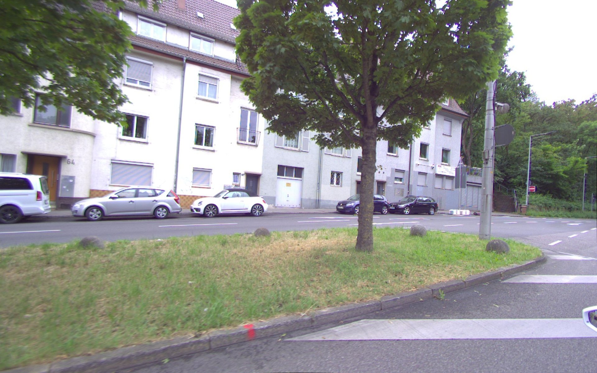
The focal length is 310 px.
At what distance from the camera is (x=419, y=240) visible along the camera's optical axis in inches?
319

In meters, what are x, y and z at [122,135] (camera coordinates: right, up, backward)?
(-10.17, 2.88, -17.44)

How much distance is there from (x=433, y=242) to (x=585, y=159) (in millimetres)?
57512

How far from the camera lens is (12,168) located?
47.8 feet

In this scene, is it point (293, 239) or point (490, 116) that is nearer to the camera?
point (293, 239)

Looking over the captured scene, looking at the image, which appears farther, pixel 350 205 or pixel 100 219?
pixel 350 205

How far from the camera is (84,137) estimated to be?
16.0 meters

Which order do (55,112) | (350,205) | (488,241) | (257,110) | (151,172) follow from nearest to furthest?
(257,110) → (488,241) → (55,112) → (151,172) → (350,205)

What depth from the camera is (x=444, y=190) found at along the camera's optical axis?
32.0m

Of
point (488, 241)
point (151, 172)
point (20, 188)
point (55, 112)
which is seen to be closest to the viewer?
point (488, 241)

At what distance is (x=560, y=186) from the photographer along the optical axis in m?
40.0

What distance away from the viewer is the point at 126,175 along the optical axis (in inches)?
699

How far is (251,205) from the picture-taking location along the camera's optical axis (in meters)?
17.0

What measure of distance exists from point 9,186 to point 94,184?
4967 mm

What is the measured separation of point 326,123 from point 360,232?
312 centimetres

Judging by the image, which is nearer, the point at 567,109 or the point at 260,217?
the point at 260,217

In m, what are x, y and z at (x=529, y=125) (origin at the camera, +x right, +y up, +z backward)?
(37.25, 9.89, -49.90)

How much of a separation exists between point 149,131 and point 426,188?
24.5 meters

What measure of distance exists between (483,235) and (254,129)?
16.2 meters

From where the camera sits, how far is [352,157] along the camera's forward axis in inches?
1015

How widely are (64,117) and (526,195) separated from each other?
4289 cm

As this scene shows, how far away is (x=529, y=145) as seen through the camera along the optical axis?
1521 inches

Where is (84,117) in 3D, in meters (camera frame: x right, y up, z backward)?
(-11.26, 3.56, -15.93)
